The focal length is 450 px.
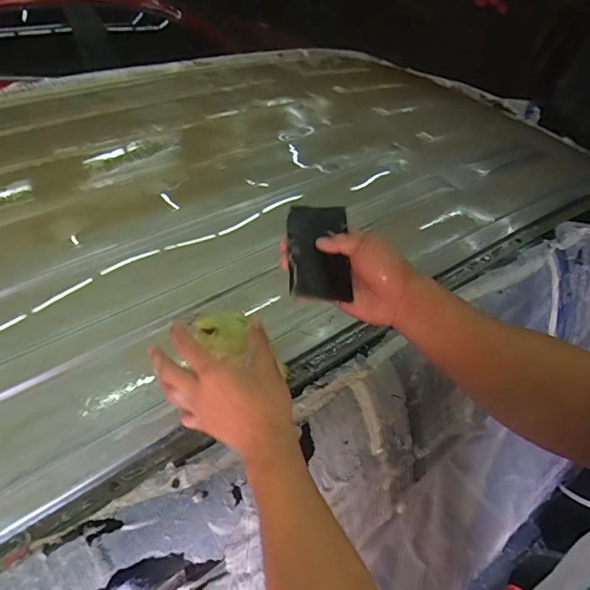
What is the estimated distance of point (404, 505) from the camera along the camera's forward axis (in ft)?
2.350

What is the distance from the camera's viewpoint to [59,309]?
0.610 metres

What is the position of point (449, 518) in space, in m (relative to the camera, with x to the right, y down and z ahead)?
(0.286, 0.413, 0.841)

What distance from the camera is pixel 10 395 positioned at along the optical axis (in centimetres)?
53.3

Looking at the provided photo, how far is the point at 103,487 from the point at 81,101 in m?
0.936

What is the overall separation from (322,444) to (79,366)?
1.052 feet

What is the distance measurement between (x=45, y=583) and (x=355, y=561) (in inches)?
11.52

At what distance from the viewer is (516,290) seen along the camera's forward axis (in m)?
0.808

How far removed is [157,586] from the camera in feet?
1.508

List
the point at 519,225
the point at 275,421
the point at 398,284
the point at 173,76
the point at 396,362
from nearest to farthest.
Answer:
the point at 275,421, the point at 398,284, the point at 396,362, the point at 519,225, the point at 173,76

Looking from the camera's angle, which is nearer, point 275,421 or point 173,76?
point 275,421

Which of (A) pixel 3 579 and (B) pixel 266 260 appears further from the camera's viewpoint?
(B) pixel 266 260

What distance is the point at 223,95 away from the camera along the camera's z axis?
1.222 meters

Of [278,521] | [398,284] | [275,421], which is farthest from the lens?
[398,284]

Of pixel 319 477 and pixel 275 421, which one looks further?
pixel 319 477

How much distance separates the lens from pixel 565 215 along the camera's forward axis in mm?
997

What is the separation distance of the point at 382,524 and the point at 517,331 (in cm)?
41.4

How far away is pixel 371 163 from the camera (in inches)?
40.97

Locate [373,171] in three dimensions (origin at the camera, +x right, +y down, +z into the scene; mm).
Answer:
(185, -293, 1076)

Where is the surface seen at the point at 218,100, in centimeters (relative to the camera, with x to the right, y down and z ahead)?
(-20.5, -52.4, 122.3)

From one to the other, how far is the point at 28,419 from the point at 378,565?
1.833ft

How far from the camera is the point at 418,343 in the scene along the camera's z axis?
47.5 centimetres

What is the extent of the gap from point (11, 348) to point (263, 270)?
1.141 ft
